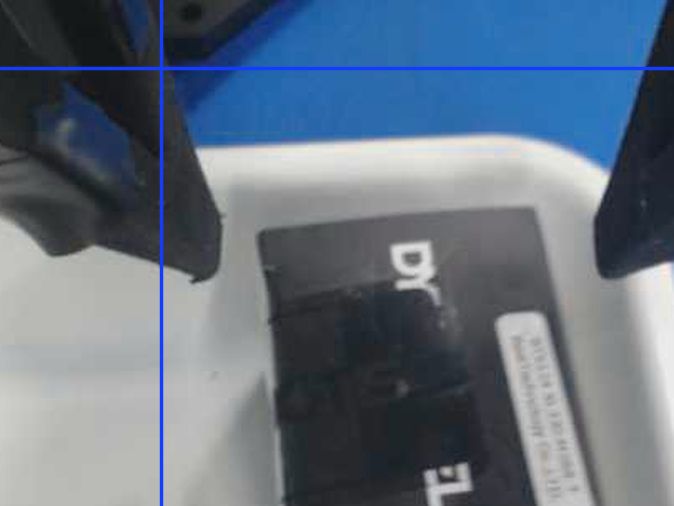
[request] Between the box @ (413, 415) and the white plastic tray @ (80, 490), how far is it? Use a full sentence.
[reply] The Euclidean distance from the white plastic tray @ (80, 490) to the box @ (413, 415) measures 8.5 cm.
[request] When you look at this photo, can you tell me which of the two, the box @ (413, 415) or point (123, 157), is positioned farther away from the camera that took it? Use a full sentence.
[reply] Between the box @ (413, 415) and point (123, 157), the greater distance from the camera belongs to the box @ (413, 415).
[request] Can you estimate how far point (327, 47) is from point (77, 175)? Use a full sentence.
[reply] A string stretched from point (77, 175) to point (327, 47) would measure 16.0 cm.
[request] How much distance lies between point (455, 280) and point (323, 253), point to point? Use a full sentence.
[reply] In the real scene, point (455, 280) and point (323, 253) are separated by 2.1 cm, point to point.
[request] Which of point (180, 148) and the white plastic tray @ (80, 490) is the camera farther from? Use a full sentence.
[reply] For point (180, 148) versus the white plastic tray @ (80, 490), the deeper object is the white plastic tray @ (80, 490).
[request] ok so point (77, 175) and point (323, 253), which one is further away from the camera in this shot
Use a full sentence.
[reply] Looking at point (77, 175) and point (323, 253), the one further back is point (323, 253).
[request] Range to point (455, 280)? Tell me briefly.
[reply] Point (455, 280) lies at roughly 17.1 cm from the camera.
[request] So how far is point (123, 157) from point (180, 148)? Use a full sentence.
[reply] Measured in 3D, the distance from point (123, 157) to point (180, 148) is 2.4 cm.
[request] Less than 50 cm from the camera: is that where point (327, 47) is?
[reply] Yep
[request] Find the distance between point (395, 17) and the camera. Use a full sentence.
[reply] Seen from the camera, point (395, 17) lies at a depth of 27.0 cm.
